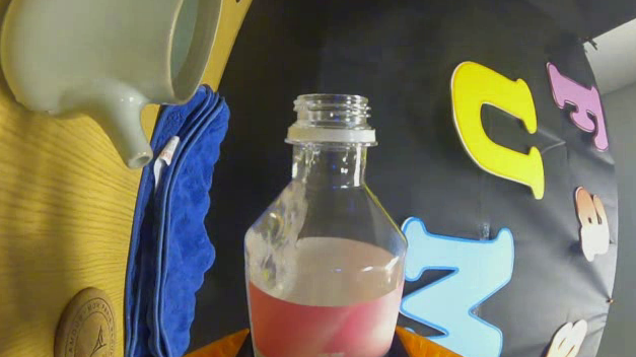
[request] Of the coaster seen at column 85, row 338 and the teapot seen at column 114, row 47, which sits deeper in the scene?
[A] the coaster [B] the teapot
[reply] [A]
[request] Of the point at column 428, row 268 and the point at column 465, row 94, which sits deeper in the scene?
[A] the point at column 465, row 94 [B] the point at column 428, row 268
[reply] [A]
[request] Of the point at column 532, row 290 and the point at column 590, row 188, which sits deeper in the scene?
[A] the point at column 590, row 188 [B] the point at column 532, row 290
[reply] [A]
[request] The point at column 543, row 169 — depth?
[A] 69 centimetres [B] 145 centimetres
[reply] [A]
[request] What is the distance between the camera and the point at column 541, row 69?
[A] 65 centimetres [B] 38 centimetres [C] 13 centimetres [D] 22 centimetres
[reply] [A]
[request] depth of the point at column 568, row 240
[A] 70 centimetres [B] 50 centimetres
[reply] [A]
